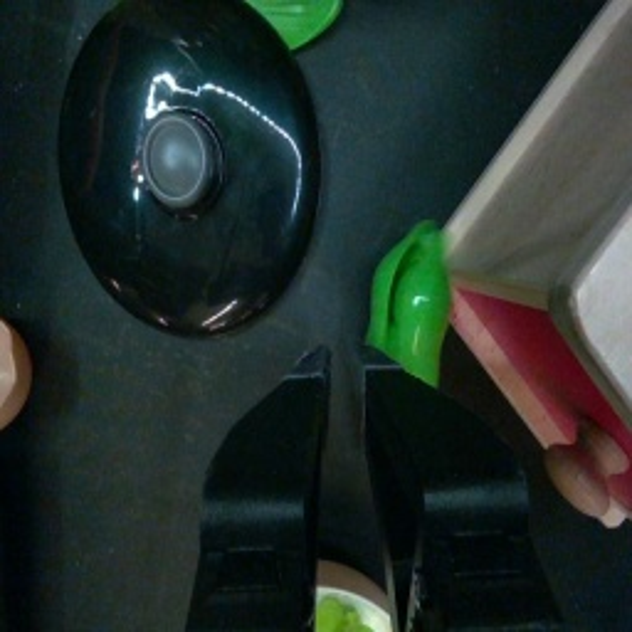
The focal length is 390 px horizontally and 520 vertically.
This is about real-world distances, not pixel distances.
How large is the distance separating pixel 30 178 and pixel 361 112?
155 mm

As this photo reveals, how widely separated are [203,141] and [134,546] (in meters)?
0.156

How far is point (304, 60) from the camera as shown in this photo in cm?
17.7

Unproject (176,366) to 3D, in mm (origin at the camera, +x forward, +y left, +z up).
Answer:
(189, 69, -19)

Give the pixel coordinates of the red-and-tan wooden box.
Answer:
(556,272)

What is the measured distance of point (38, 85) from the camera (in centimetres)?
17.4

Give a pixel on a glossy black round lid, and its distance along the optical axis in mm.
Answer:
(183, 161), 150 mm

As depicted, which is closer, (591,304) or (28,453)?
(591,304)

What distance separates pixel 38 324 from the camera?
18.4 cm

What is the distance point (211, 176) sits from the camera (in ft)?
0.509

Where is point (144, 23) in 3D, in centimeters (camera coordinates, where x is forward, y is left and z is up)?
(16.0, 7.2, 9.1)

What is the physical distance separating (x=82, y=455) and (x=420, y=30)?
0.224 meters

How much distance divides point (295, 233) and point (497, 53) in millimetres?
116

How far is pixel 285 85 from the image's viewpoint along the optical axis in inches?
6.60

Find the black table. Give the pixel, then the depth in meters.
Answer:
[75,470], 0.192 meters

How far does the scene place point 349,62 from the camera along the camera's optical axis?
0.179 m

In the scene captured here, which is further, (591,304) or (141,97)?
(141,97)

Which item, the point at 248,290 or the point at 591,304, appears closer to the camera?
the point at 591,304

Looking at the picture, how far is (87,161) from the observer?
0.540 feet

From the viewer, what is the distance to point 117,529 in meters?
0.196
